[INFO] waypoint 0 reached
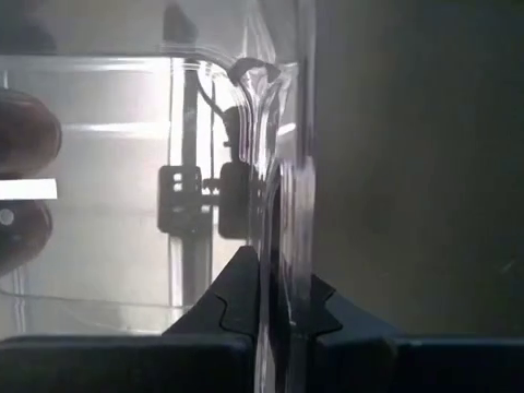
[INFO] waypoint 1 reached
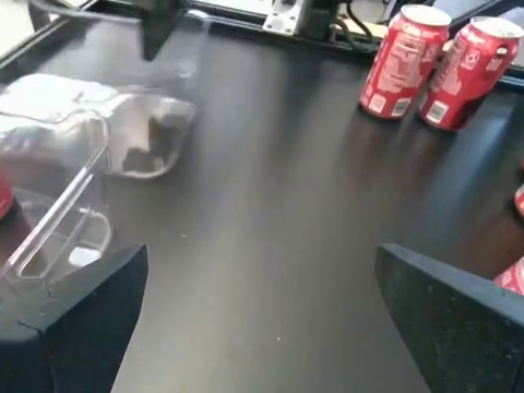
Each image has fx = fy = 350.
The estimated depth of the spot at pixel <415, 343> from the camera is 9 cm.
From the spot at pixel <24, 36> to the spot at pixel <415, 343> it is 61 cm.
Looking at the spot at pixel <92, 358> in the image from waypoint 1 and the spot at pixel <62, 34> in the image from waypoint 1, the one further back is the spot at pixel <62, 34> in the image from waypoint 1.
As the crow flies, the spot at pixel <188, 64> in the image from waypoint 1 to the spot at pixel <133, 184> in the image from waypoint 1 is 24 cm.
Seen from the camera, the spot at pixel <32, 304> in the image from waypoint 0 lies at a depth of 16 cm.
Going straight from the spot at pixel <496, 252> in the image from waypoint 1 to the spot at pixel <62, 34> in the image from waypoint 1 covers 62 cm.
